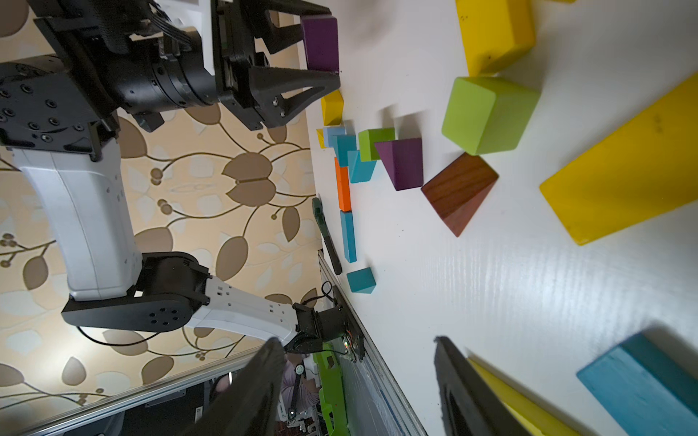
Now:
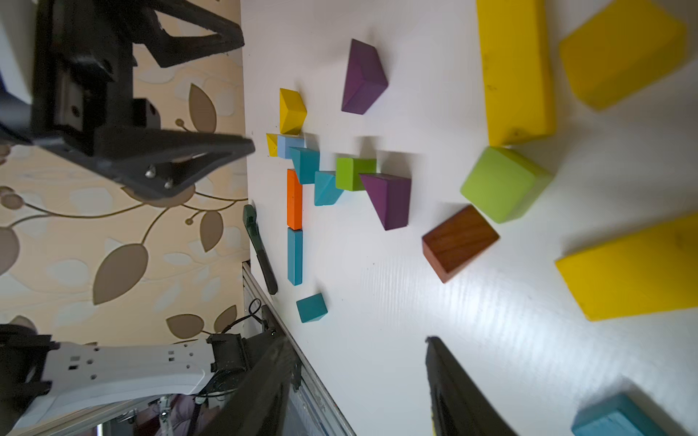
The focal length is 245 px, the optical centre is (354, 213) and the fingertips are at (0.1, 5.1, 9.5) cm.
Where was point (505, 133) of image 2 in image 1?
[479, 60]
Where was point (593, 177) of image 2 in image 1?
[579, 79]
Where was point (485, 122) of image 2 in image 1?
[464, 57]
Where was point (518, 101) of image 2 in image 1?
[488, 22]
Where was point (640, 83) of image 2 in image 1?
out of view
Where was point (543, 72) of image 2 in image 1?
out of view
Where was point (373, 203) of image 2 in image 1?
[385, 167]
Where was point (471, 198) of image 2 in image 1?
[451, 137]
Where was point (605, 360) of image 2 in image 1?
[616, 296]
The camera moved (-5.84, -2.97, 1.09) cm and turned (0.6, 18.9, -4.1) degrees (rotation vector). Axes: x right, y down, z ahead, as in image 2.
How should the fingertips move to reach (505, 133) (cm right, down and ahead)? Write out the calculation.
In image 1: (479, 60)
Lens distortion: small
Without the rotation = (479, 60) rotated by (-0.6, -18.9, 4.1) degrees = (398, 85)
Disparity in x = 398 - 505 = -107 px
Pixels from centre = 398 - 354 = 44 px
Depth = (focal length * move right - pixels from centre * move ahead) / disparity = (245 * (-5.84) - 44 * 1.09) / (-107) = (-1430.8 - 47.96) / (-107) = -1478.76 / (-107) = 13.8 cm
Right of the camera ~ 8.5 cm
Down from the camera ~ -4.2 cm
Offset = (right, down, depth) - fingertips = (8.5, -4.2, 13.8) - (0.1, 5.1, 9.5) = (8.4, -9.3, 4.3) cm
Would the fingertips close on that exact spot? no
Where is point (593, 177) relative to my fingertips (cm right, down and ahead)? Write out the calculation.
In image 1: (579, 79)
Lens distortion: small
Without the rotation = (579, 79) rotated by (-0.6, -18.9, 4.1) degrees = (467, 119)
Disparity in x = 467 - 593 = -126 px
Pixels from centre = 467 - 354 = 113 px
Depth = (focal length * move right - pixels from centre * move ahead) / disparity = (245 * (-5.84) - 113 * 1.09) / (-126) = (-1430.8 - 123.17) / (-126) = -1553.97 / (-126) = 12.3 cm
Right of the camera = (x - centre x) * depth / focal length = (593 - 354) * 12.3 / 245 = 12.0 cm
Down from the camera = (y - centre y) * depth / focal length = (177 - 213) * 12.3 / 245 = -1.8 cm
Offset = (right, down, depth) - fingertips = (12.0, -1.8, 12.3) - (0.1, 5.1, 9.5) = (11.9, -6.9, 2.8) cm
Would the fingertips close on that exact spot? no
